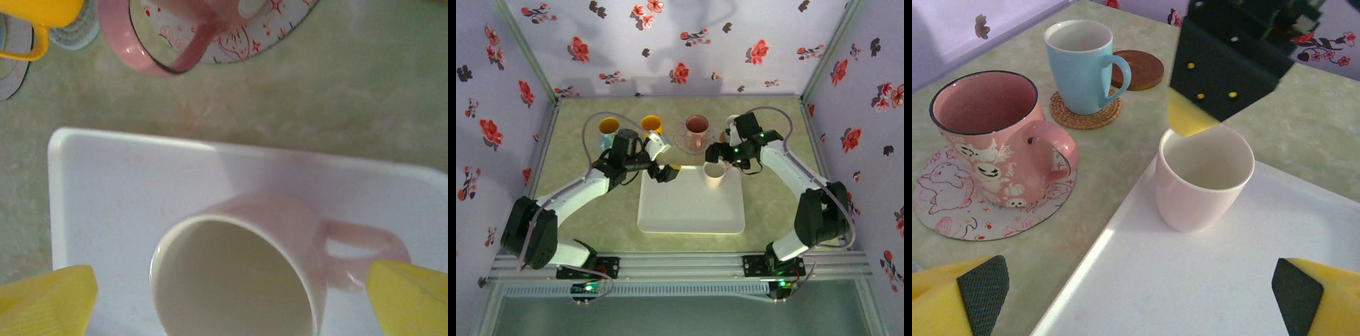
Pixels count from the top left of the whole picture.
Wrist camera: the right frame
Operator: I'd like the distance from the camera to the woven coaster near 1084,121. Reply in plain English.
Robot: Relative to the camera, the woven coaster near 1084,121 sits at a depth of 392 mm.
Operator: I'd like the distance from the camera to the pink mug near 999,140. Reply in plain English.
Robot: Relative to the camera, the pink mug near 999,140 sits at a depth of 220 mm.
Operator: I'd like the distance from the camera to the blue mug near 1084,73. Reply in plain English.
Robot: Relative to the camera, the blue mug near 1084,73 sits at a depth of 333 mm.
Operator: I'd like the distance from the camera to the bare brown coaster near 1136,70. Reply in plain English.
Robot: Relative to the camera, the bare brown coaster near 1136,70 sits at a depth of 473 mm.
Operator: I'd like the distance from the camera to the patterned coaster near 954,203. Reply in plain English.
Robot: Relative to the camera, the patterned coaster near 954,203 sits at a depth of 303 mm.
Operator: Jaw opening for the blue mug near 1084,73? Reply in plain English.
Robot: The physical width of the blue mug near 1084,73 comes out to 84 mm.
